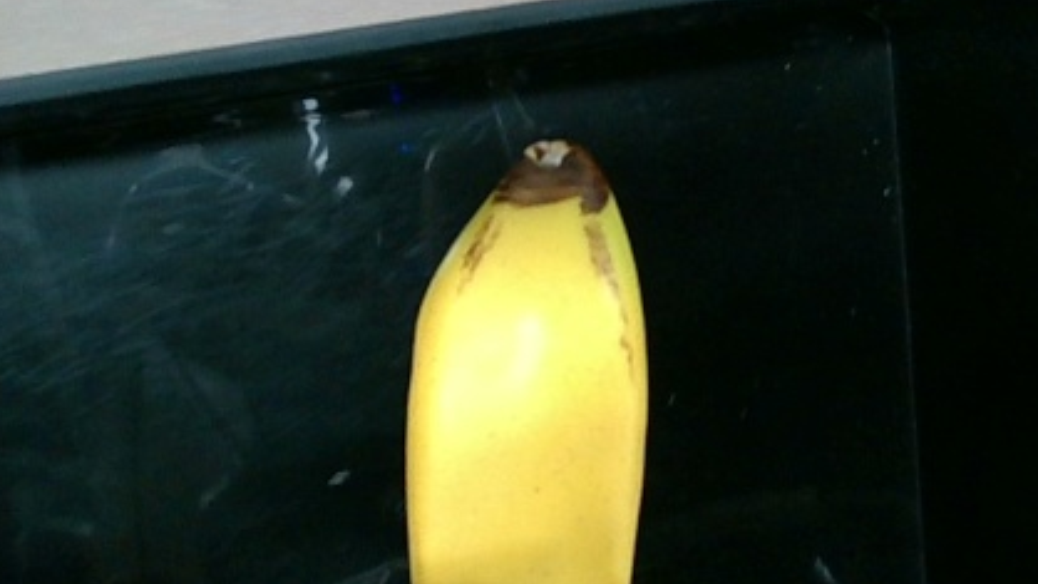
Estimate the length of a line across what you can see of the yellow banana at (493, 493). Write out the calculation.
Real size ≈ 3.5 cm
Opposite edges: (406, 493), (641, 493)
Apparent size = 641 − 406 = 235 px
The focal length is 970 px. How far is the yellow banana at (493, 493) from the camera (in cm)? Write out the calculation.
Distance = focal length × real size / apparent size = 970 × 3.5 / 235 = 14.4 cm
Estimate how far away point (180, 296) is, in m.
0.241
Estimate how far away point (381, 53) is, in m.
0.138
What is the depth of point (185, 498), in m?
0.253
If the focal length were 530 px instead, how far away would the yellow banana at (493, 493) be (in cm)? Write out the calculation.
Distance = focal length × real size / apparent size = 530 × 3.5 / 235 = 7.9 cm
